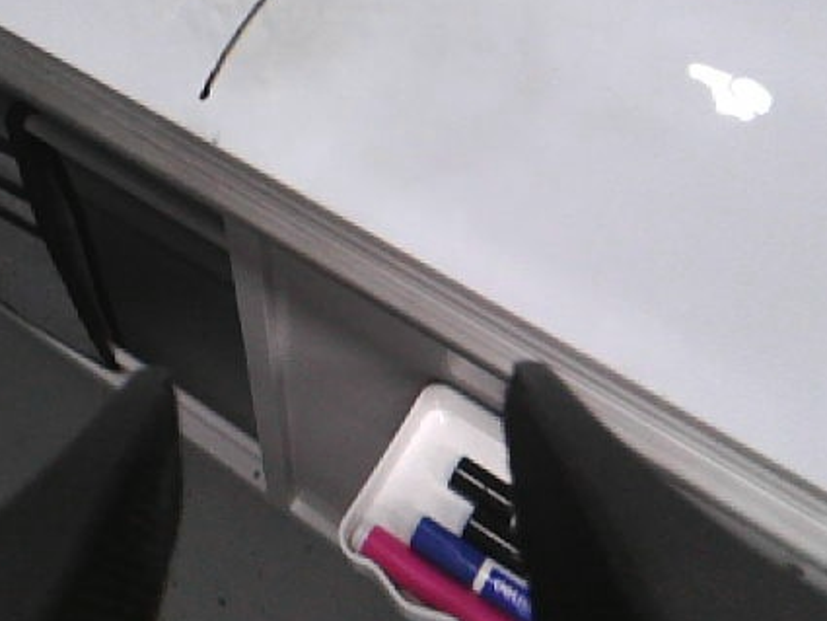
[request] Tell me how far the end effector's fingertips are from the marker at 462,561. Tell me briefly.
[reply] My estimate: 31.4 cm.
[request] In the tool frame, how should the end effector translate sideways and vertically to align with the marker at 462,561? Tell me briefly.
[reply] You'd move 4.9 cm right and 22.1 cm down.
